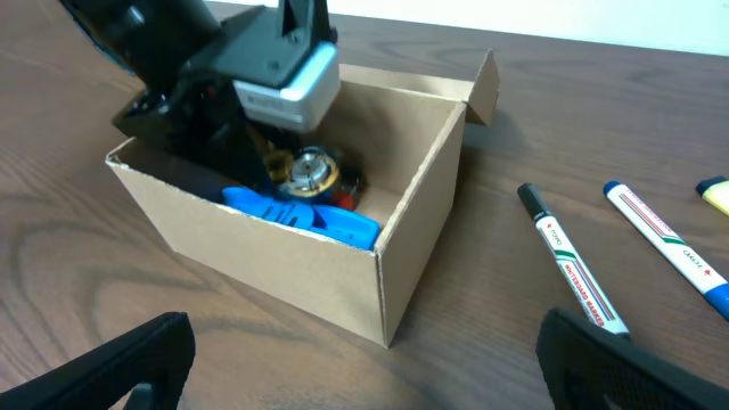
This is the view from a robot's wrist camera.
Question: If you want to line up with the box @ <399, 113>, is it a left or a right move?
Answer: right

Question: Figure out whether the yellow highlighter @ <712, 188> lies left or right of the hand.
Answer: right

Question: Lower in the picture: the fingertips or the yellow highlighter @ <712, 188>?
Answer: the fingertips

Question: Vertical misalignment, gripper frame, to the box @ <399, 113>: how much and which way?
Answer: up by 20 mm

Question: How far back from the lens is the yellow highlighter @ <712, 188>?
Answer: ~282 mm

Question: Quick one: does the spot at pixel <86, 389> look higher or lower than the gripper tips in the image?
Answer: lower

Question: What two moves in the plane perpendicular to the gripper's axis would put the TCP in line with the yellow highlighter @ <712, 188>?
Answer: right by 269 mm / down by 35 mm

